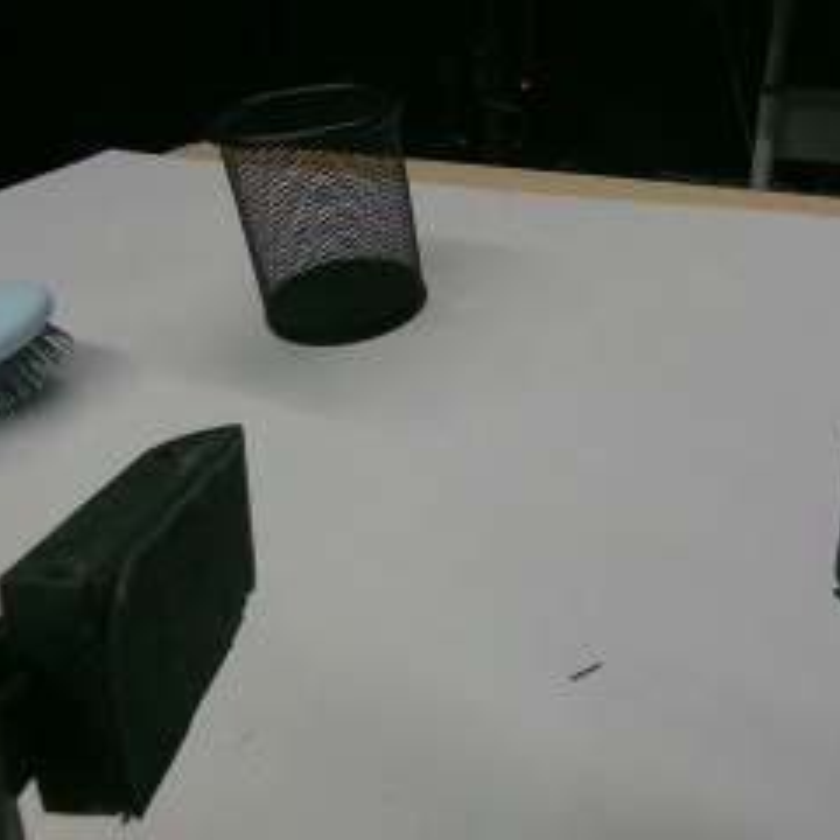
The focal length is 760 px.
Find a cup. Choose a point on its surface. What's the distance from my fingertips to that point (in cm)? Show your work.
Where the fingertips would meet: at (538, 462), depth ≈ 11.2 cm
Cup: at (306, 141), depth ≈ 30.3 cm
Ahead = object depth - fingertip depth = 30.3 - 11.2 = 19.1 cm
Right of the fingertips ≈ -7.7 cm
Down from the fingertips ≈ -11.7 cm
Total distance = √(ahead² + right² + down²) = √(19.1² + (-7.7)² + (-11.7)²) = 23.7 cm
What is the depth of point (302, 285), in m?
0.345
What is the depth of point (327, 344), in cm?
36.2
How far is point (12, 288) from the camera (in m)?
0.339
